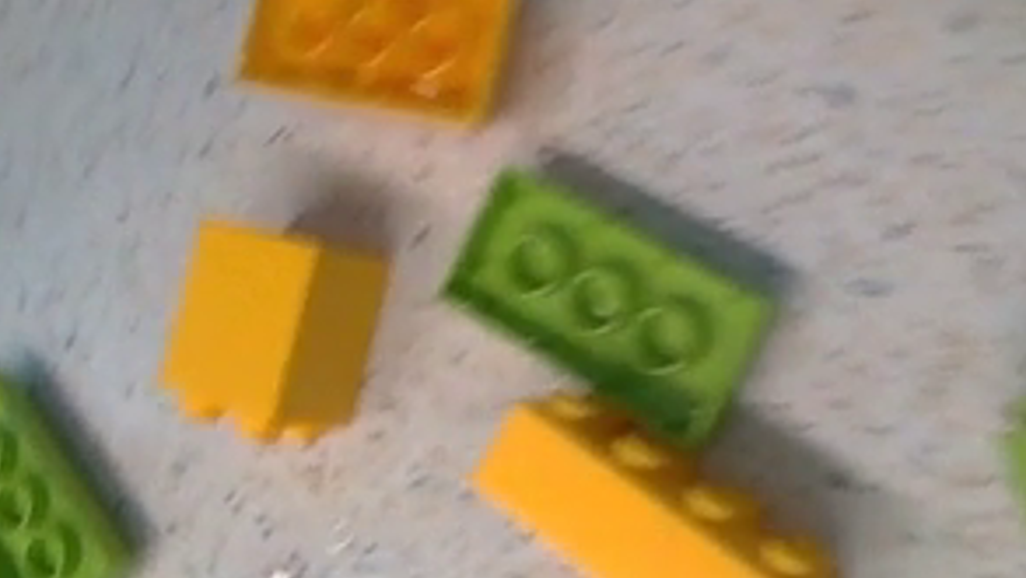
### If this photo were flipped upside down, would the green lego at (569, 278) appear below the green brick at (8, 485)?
Yes.

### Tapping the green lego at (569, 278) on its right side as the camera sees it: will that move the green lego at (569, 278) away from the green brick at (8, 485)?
No.

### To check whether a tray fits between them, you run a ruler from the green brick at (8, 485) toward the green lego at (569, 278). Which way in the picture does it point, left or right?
Right.

